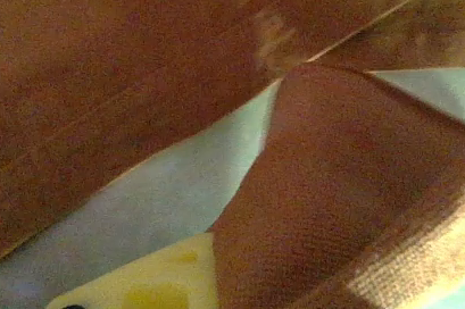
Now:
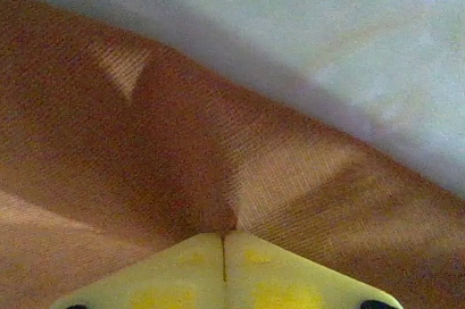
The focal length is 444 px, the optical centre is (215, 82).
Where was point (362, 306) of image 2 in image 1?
on the gripper
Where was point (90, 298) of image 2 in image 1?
on the gripper
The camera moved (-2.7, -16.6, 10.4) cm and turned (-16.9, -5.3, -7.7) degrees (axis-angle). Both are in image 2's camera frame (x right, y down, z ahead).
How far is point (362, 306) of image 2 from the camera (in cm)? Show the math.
Match in image 1: it moves with the camera, so can't triangulate
Estimated depth ≈ 6.2 cm
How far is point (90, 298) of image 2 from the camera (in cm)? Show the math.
Match in image 1: it moves with the camera, so can't triangulate
Estimated depth ≈ 6.6 cm
